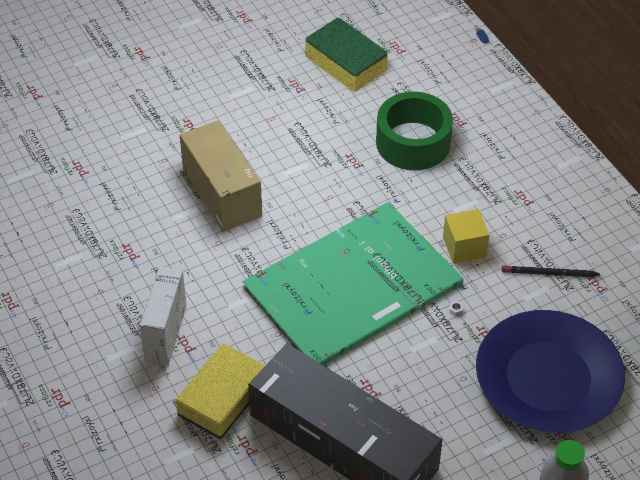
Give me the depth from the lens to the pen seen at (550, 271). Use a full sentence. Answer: From where the picture was taken, the pen seen at (550, 271) is about 1.88 m away.
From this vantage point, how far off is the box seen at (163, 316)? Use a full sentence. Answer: In this image, the depth of the box seen at (163, 316) is roughly 1.75 m.
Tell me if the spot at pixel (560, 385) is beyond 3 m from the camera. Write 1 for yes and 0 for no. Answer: 0
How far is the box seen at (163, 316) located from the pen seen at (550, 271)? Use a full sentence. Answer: The 3D distance between the box seen at (163, 316) and the pen seen at (550, 271) comes to 0.49 m.
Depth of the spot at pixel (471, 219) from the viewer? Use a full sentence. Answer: The estimated depth of the spot at pixel (471, 219) from the camera is 1.89 m.
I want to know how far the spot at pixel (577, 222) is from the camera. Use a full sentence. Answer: The camera's distance to the spot at pixel (577, 222) comes out to 1.94 m.
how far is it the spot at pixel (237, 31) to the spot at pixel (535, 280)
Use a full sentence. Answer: Measured point to point, the spot at pixel (237, 31) and the spot at pixel (535, 280) are 0.60 m apart.
